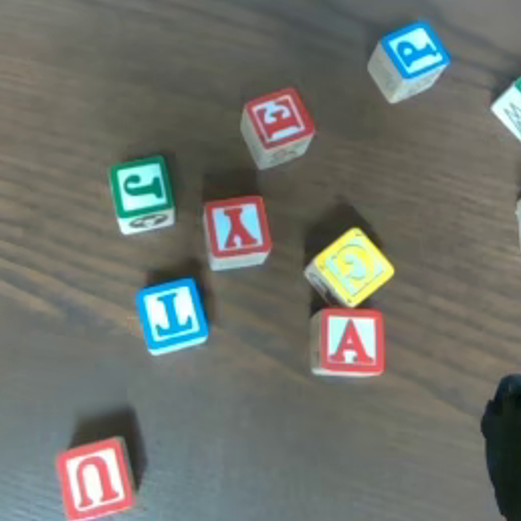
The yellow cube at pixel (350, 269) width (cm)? About 3.5 centimeters, judging by the image.
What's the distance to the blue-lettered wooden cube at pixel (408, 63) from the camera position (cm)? Depth: 36.1 centimeters.
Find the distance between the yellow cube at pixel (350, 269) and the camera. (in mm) Depth: 325 millimeters.
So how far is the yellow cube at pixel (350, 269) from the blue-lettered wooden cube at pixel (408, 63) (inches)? roughly 4.8 inches
